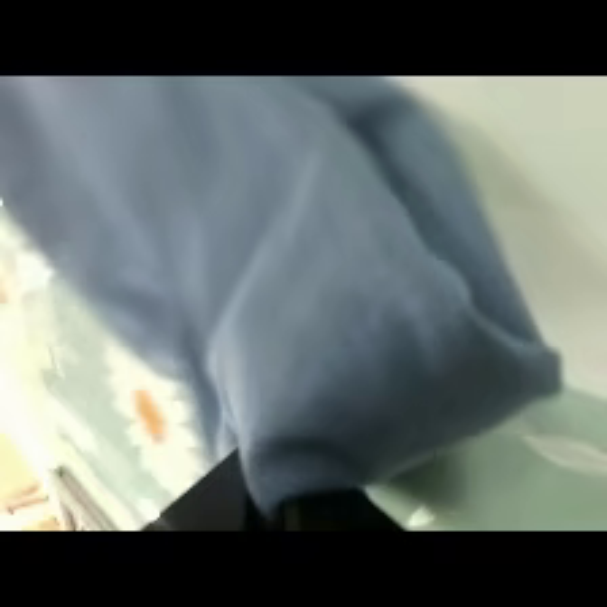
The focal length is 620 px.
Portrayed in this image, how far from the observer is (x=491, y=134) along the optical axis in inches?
5.84

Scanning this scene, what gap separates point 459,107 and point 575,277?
1.96 inches

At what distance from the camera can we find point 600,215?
0.449 ft

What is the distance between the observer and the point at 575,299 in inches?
5.82

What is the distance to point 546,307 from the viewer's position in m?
0.15

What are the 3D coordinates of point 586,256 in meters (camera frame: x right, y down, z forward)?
(0.074, -0.019, 0.142)

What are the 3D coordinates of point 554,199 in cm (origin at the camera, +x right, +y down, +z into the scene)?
(6.7, -3.2, 14.3)

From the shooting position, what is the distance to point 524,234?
15.0 cm

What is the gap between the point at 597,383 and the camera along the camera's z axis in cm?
14.7

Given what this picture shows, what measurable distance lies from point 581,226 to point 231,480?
10.3 centimetres

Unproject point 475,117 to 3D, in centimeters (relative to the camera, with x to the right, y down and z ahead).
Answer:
(5.1, -5.3, 15.0)

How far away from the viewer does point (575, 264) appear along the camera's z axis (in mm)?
145

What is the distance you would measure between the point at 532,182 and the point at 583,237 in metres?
0.02

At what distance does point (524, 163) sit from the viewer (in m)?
0.15

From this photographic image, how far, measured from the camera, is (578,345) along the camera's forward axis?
14.9cm
